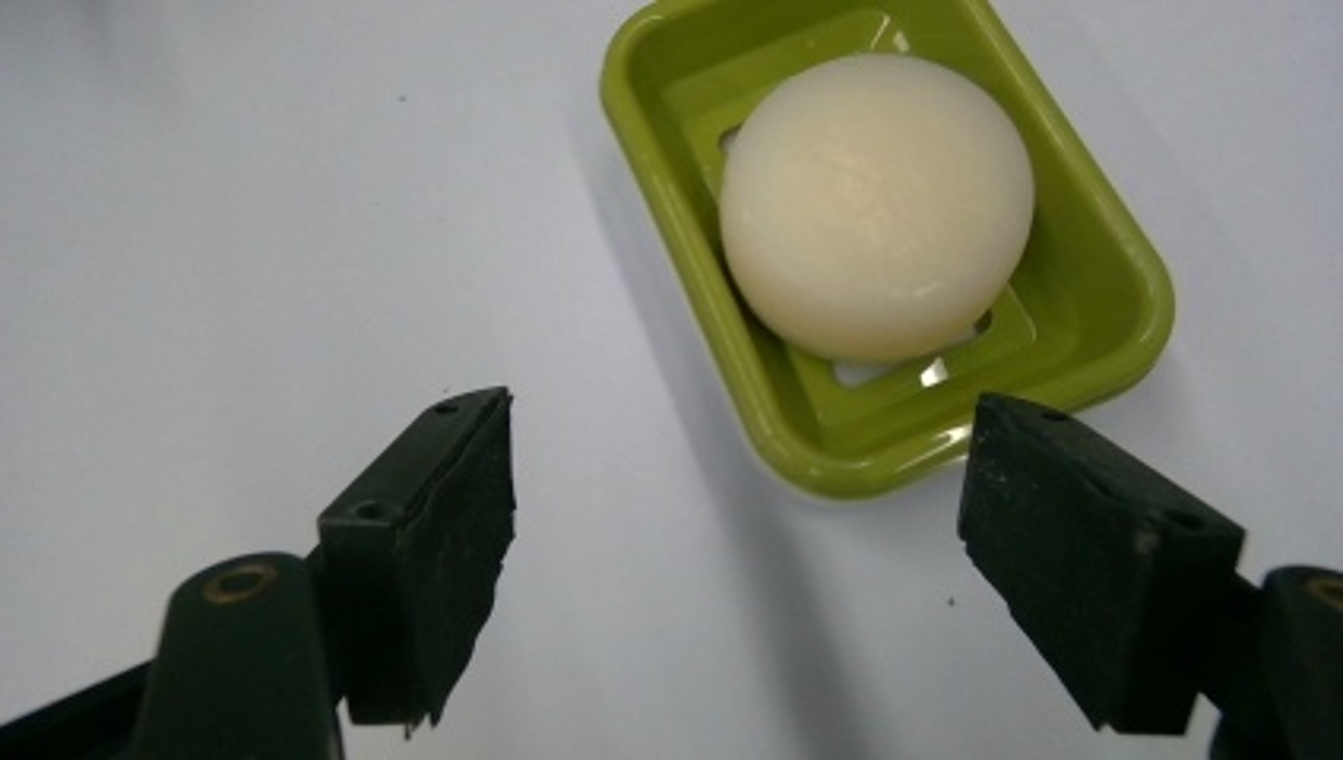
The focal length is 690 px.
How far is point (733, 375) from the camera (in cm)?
14.4
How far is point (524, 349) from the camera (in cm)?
18.6
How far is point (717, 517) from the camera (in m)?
0.17
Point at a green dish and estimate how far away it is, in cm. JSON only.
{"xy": [1034, 362], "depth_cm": 15.7}
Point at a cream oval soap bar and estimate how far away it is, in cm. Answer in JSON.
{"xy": [878, 185], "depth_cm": 13.5}
